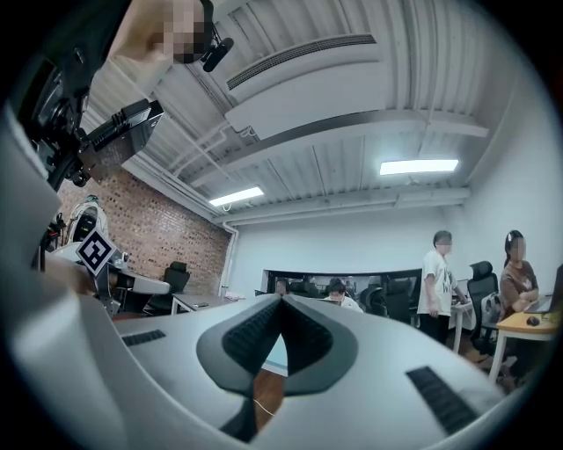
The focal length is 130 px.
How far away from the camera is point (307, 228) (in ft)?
9.41

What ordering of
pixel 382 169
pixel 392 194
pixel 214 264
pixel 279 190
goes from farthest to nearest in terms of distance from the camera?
pixel 214 264
pixel 279 190
pixel 392 194
pixel 382 169

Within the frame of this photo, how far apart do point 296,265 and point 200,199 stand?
2373mm

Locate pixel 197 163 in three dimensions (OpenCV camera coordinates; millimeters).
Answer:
(-1498, -1049, 2000)

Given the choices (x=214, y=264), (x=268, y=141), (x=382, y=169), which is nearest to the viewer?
(x=382, y=169)

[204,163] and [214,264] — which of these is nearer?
[204,163]

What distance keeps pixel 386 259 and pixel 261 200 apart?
9.245 feet

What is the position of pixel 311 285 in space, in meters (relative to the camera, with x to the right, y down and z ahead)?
(0.582, 1.228, 2.449)

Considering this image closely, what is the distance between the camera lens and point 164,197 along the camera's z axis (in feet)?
6.71

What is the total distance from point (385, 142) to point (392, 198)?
84.3 centimetres

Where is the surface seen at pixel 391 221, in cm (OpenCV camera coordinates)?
(213.9, -4.2, 218.9)

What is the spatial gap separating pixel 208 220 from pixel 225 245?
843mm

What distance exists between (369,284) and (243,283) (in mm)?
2651

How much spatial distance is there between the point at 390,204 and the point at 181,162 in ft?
11.91

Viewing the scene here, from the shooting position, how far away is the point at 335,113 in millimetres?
1007

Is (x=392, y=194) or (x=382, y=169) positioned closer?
(x=382, y=169)

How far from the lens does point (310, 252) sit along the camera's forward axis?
263.1 centimetres

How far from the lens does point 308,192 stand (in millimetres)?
2630

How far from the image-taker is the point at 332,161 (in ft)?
6.11

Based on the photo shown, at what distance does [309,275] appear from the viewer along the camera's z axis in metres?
2.54

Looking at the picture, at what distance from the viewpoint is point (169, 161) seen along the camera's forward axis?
182.5 cm

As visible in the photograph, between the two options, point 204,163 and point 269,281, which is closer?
point 204,163

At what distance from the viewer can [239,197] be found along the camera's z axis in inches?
78.95
